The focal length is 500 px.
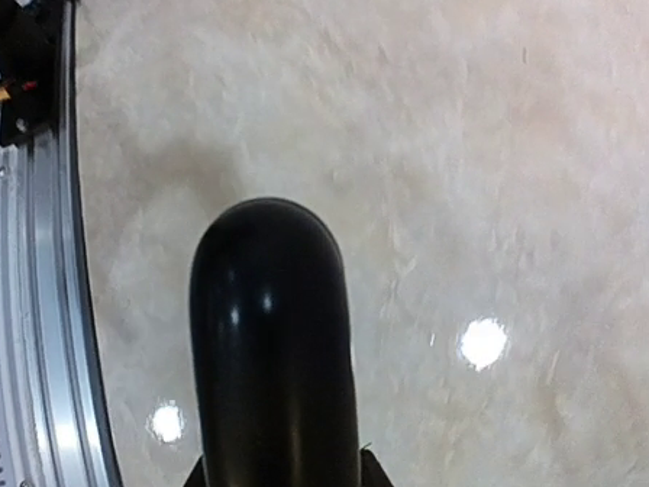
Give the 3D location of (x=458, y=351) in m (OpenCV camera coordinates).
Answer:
(0.080, 0.064, 0.282)

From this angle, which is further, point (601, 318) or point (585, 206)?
point (585, 206)

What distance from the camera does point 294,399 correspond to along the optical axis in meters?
0.064

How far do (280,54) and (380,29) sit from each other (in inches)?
3.17

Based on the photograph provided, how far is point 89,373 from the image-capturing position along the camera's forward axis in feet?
1.030

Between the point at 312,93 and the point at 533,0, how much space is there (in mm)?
200

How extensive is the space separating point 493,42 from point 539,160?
10.1cm

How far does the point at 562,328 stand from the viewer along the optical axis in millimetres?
274

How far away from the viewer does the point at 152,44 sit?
394mm

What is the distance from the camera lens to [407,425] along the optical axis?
274 millimetres

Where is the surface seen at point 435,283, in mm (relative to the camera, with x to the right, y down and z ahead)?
(67, 24, 296)

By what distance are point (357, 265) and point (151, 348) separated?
0.147 m

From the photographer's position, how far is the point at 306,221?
0.072 metres

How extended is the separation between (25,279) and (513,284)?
0.358m

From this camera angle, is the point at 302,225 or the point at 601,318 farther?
the point at 601,318

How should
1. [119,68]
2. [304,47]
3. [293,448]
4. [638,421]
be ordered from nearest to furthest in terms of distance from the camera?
[293,448], [638,421], [304,47], [119,68]

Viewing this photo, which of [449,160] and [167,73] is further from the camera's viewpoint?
[167,73]

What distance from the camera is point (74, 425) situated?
0.304 meters

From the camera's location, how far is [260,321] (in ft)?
0.211

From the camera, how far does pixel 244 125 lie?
35.1 centimetres

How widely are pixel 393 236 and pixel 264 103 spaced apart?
0.457ft

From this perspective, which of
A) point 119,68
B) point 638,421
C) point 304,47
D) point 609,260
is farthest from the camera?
point 119,68

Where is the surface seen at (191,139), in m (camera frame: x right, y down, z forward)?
(-0.099, -0.077, 0.355)
